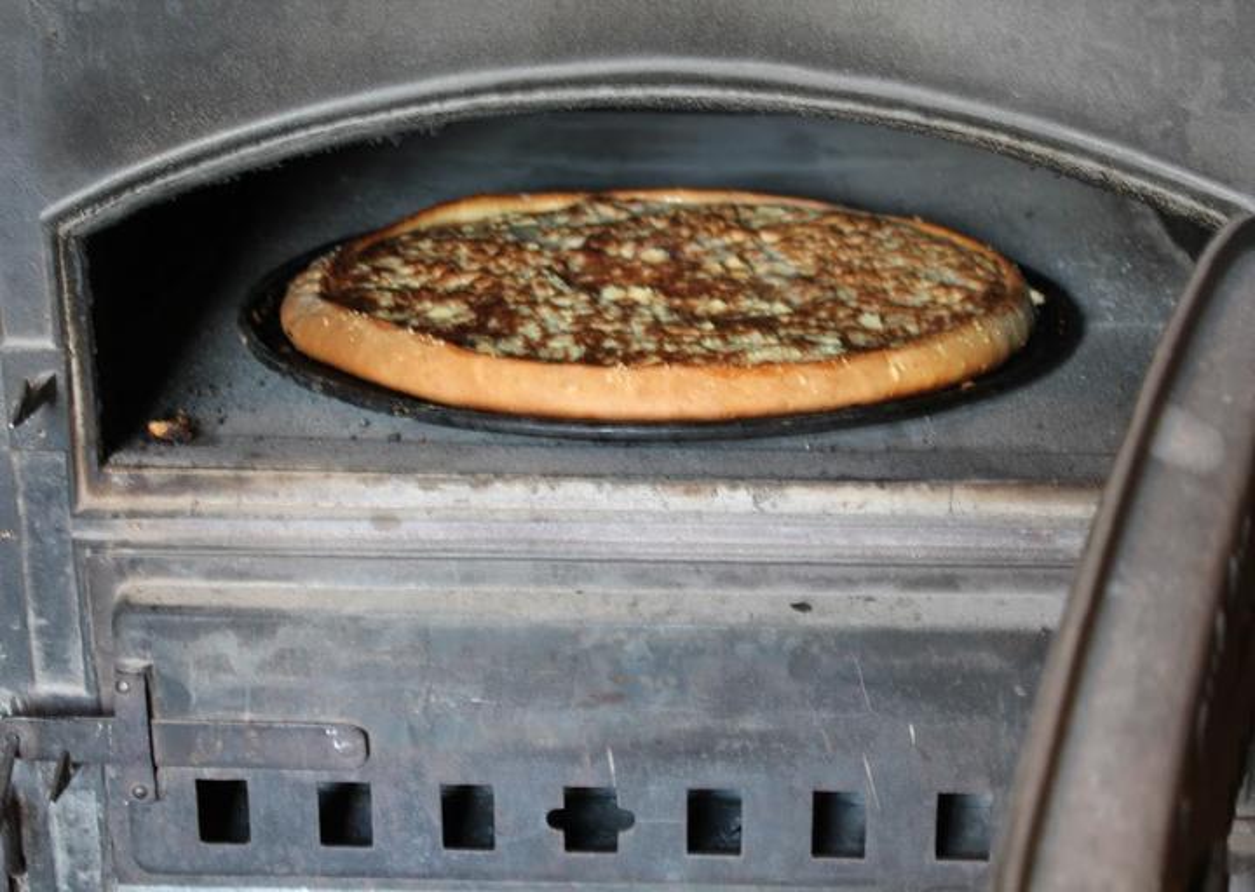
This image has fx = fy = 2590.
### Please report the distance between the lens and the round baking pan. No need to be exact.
Roughly 99 centimeters.

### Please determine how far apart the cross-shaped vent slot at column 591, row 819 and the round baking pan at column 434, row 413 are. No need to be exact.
Roughly 18 centimeters.

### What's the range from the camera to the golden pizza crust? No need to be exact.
Roughly 99 centimeters.

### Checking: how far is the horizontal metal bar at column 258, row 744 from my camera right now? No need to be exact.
Roughly 98 centimeters.

